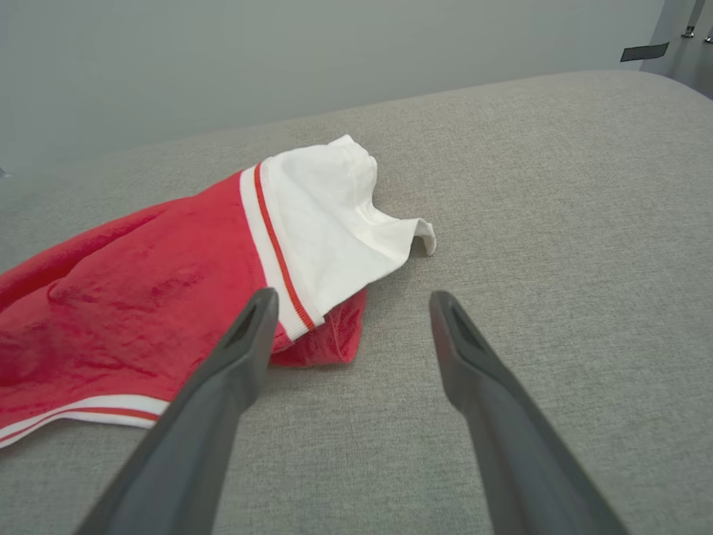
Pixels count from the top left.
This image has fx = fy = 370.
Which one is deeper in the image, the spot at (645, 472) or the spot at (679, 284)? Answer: The spot at (679, 284)
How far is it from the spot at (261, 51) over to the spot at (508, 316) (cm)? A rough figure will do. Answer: Around 53 cm
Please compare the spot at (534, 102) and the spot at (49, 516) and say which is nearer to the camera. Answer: The spot at (49, 516)
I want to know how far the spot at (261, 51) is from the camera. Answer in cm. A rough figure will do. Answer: Around 53 cm
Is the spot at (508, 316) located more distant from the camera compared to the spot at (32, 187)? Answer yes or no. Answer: No
